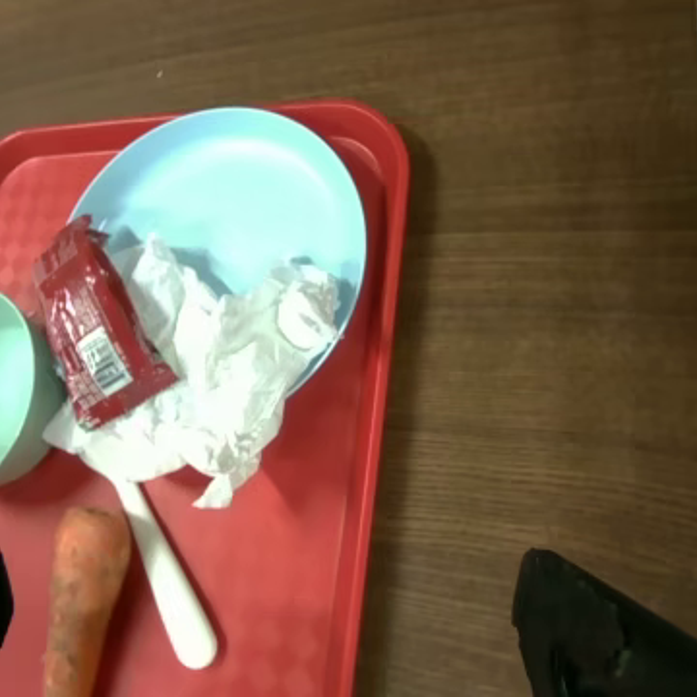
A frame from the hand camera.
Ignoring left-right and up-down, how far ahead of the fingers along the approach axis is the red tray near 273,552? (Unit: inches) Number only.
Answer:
6.4
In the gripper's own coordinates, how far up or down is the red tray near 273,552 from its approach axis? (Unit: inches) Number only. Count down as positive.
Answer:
5.7
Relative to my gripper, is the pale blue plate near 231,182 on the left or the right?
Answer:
left
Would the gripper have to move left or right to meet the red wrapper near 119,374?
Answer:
left
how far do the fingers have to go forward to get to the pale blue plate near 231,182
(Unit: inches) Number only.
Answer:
11.6
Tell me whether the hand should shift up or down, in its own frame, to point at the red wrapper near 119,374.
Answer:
down
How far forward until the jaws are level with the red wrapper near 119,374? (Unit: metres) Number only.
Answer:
0.209
